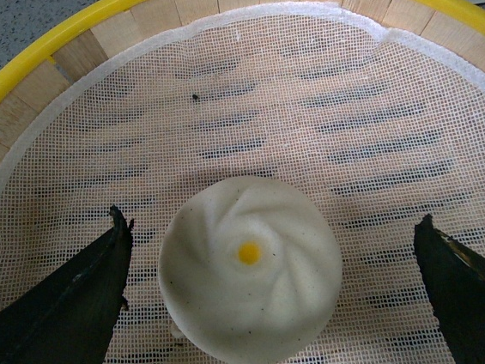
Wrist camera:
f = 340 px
Q: What is the Euclidean distance from the gripper fingertips to the steamer basket at pixel column 166, row 3?
A: 9.9 centimeters.
